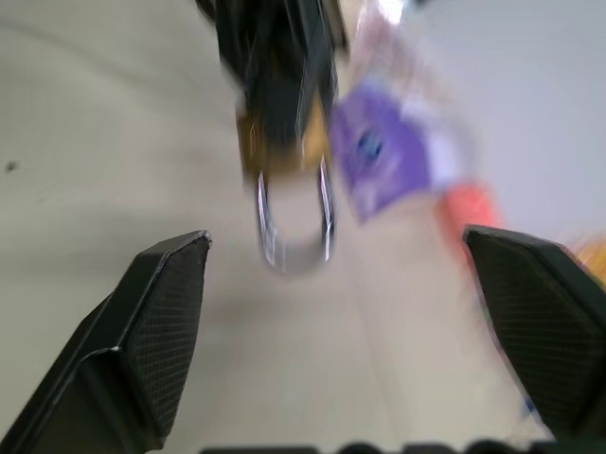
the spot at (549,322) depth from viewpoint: 6.9 centimetres
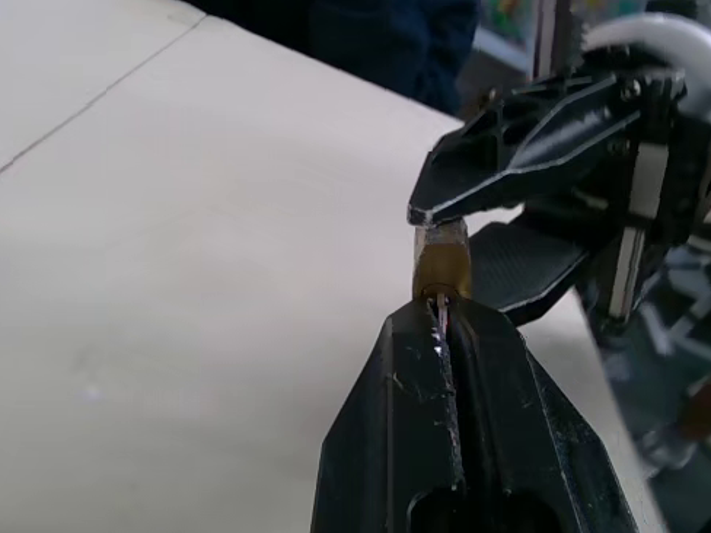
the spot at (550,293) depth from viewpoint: 14.1 centimetres
